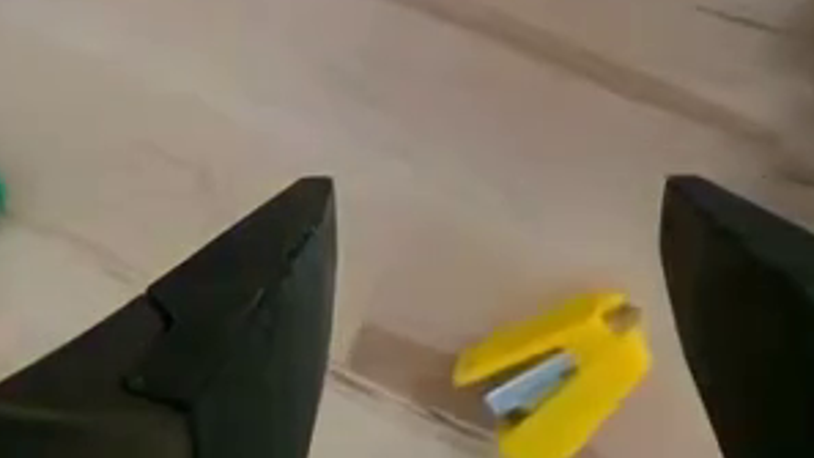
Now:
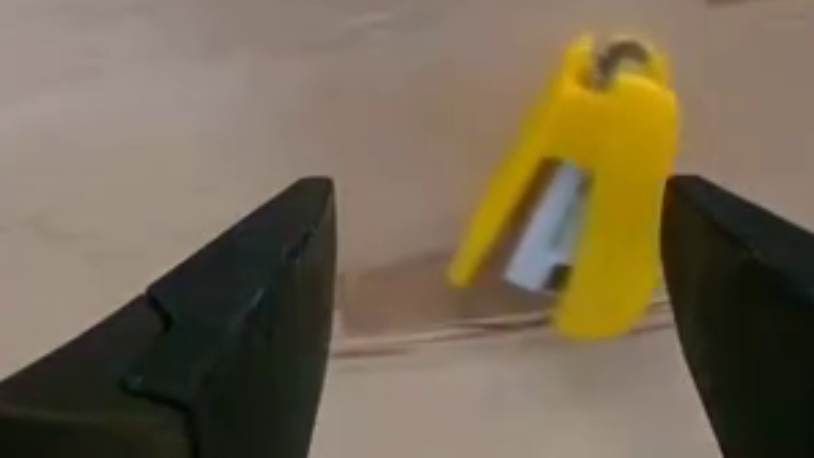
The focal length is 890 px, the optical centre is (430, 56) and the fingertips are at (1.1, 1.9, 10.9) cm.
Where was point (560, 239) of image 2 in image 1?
[531, 395]
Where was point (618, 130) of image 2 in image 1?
[608, 357]
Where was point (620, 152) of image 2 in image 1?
[602, 369]
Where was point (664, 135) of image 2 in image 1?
[631, 377]
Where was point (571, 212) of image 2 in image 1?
[550, 384]
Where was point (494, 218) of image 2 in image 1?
[501, 360]
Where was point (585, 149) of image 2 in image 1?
[583, 354]
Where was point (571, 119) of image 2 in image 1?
[586, 334]
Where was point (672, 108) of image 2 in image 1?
[644, 364]
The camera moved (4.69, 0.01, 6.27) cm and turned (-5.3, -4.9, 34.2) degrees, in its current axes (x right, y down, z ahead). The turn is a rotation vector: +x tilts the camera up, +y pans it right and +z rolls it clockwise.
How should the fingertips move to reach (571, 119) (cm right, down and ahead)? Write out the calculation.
Same point in image 1: (586, 334)
Lens distortion: small
With the camera's turn undone = (586, 334) rotated by (5.3, 4.9, -34.2) degrees = (765, 99)
Disparity in x = 765 − 571 = 194 px
Pixels from centre = 765 − 430 = 335 px
Depth = (focal length × move right − pixels from centre × move ahead) ÷ disparity = (890 × 4.69 − 335 × 6.27) ÷ 194 = (4174.1 − 2100.45) ÷ 194 = 2073.65 ÷ 194 = 10.7 cm
Right of the camera = (x − centre x) × depth ÷ focal length = (571 − 430) × 10.7 ÷ 890 = 1.7 cm
Down from the camera = (y − centre y) × depth ÷ focal length = (119 − 56) × 10.7 ÷ 890 = 0.8 cm
Offset = (right, down, depth) − fingertips = (1.7, 0.8, 10.7) − (1.1, 1.9, 10.9) = (0.6, -1.1, -0.2) cm
Between the fingers? maybe
